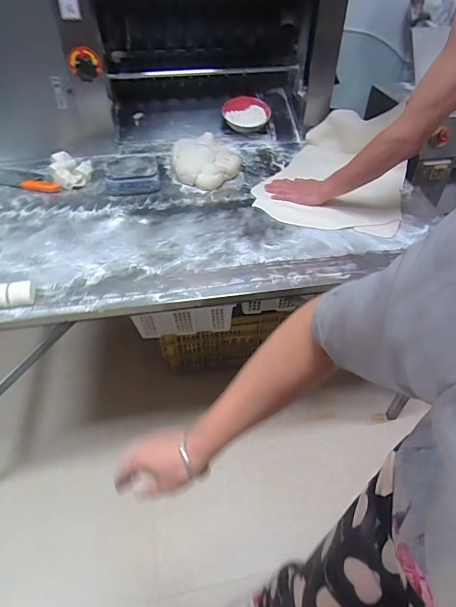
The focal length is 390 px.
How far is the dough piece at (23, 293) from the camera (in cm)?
83.2
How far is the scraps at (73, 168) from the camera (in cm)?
123.0
